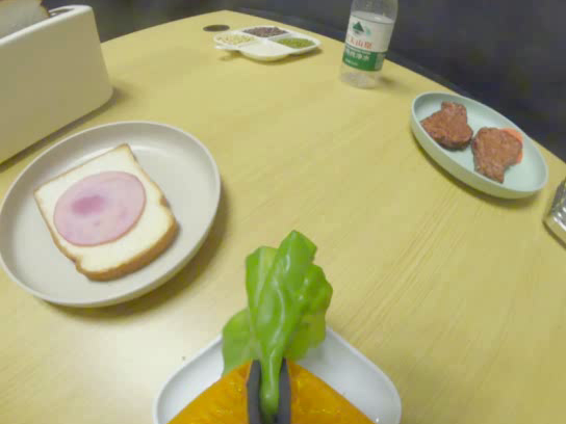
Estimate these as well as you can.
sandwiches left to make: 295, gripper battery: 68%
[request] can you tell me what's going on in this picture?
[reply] a gripper is holding a piece of leafy lettuce over a white dish on a light wood table, with bread and ham on one plate, cooked meat patties on another, a divided dish and a bottle around it.
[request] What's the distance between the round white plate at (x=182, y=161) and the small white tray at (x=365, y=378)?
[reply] about 26.3 cm
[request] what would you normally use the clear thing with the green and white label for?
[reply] it's a bottle, normally used for holding water to drink.
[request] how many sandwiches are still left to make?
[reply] there are 295 sandwiches left to make.
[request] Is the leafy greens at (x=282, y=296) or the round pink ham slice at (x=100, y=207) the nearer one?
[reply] the leafy greens
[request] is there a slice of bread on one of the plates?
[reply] yes, there is
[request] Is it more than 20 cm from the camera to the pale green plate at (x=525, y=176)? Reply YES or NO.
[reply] YES
